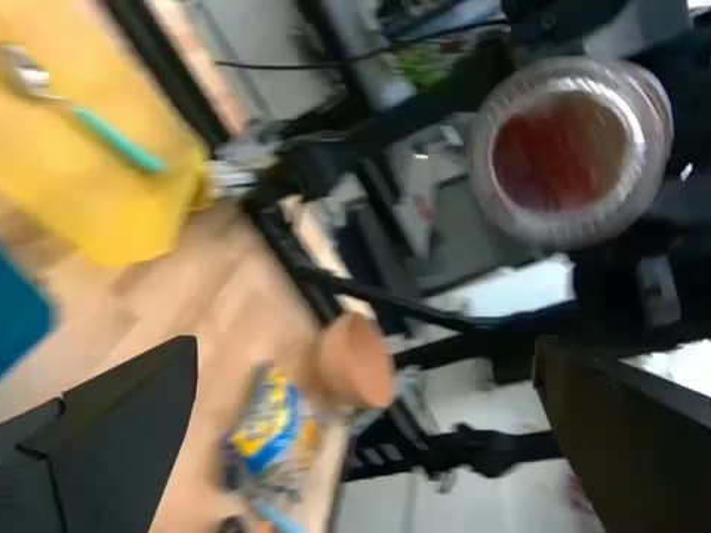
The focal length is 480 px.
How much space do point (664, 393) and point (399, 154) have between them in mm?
1239

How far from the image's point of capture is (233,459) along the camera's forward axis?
497mm

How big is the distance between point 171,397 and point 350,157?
574 mm

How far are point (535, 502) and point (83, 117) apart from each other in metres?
3.23

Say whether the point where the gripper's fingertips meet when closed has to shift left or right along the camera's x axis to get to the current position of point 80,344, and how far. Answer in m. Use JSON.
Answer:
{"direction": "left", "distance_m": 0.241}

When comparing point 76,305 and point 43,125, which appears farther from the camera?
point 43,125

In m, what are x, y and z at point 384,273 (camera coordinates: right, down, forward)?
(0.108, 0.026, 1.868)

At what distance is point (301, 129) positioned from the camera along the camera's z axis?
3.718ft

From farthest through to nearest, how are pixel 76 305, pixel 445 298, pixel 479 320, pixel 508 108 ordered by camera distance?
1. pixel 445 298
2. pixel 479 320
3. pixel 76 305
4. pixel 508 108

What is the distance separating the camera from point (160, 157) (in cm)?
55.8

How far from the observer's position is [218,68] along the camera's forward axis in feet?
2.56

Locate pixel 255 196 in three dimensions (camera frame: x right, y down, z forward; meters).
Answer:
(-0.146, -0.102, 0.690)

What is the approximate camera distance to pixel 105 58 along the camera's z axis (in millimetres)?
532

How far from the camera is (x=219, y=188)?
57.8 cm

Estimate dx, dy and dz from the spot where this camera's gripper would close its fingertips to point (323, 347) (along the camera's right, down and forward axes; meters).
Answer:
(-0.051, 0.100, 0.601)

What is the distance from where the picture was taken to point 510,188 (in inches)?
4.63

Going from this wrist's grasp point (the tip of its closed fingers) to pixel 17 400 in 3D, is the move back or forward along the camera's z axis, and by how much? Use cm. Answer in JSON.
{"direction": "forward", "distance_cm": 22.7}

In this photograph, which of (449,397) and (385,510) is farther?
(449,397)

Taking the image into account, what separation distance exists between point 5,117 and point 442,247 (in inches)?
76.82

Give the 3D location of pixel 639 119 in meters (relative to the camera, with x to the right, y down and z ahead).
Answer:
(0.058, -0.030, 0.102)

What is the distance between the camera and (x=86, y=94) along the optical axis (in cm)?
50.1

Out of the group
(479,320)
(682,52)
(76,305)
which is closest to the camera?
(682,52)

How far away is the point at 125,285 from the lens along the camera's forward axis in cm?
46.2

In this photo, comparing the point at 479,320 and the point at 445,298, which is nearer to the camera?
the point at 479,320

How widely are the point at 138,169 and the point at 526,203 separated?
516mm

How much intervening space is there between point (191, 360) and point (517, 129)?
0.09 m

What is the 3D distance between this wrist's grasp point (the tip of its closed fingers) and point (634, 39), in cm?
16.9
